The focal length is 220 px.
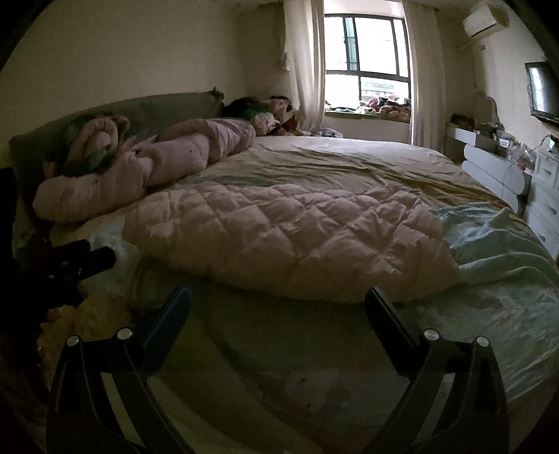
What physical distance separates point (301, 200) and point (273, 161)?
719mm

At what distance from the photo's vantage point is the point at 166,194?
1.382 feet

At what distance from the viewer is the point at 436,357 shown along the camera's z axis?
0.049 metres

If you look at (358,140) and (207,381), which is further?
(358,140)

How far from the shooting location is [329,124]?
2.592 m

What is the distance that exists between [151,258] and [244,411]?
0.350 metres

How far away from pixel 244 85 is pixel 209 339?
3.249 metres

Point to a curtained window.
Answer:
(367, 63)

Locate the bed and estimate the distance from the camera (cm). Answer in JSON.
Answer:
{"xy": [349, 161], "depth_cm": 95.2}

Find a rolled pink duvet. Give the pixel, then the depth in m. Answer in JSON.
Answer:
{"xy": [147, 168], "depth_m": 0.770}

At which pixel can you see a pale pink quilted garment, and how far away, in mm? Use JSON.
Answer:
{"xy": [290, 241], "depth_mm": 300}

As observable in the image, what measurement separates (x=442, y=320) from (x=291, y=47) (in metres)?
3.101

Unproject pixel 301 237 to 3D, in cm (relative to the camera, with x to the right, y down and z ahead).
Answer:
(3.2, 1.2, 30.2)

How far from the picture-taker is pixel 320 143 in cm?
143.4

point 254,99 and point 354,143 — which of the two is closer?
point 354,143

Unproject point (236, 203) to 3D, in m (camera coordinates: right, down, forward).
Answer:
(-0.075, -0.046, 0.377)

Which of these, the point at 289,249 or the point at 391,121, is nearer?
the point at 289,249

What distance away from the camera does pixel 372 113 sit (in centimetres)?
233.8

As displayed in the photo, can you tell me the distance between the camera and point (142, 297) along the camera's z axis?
1.028 ft

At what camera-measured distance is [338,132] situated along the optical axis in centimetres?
242.2

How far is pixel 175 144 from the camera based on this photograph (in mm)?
886

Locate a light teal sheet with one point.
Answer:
(507,251)
